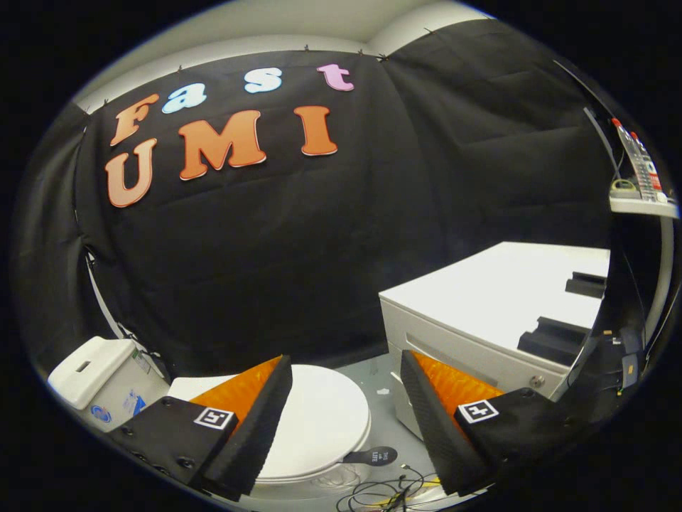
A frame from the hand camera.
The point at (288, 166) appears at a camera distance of 0.977 m.
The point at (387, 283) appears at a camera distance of 1.211 m.
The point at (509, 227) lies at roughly 0.861 m from the camera.
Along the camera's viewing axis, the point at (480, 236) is 1.015 m out.
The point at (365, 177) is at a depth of 1.094 m.
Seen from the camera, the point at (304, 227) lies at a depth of 1.042 m.
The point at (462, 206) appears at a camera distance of 1.050 m.
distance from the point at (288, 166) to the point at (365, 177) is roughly 0.382 m
